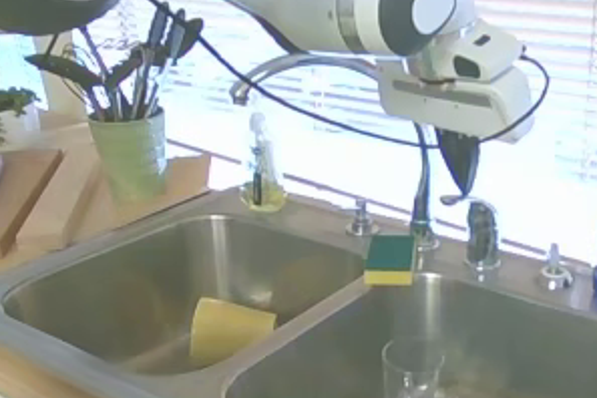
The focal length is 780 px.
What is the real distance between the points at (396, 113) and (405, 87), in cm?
4.2
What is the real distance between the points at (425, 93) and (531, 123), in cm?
12.8
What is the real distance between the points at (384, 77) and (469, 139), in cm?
12.4
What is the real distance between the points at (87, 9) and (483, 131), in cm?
51.9
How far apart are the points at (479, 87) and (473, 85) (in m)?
0.007
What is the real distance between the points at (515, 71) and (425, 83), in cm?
9.9
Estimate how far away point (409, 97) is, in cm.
89.5
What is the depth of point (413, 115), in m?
0.91
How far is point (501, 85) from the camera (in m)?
0.79
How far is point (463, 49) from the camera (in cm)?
79.0
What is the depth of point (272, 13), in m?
0.73
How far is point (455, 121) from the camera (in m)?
0.86
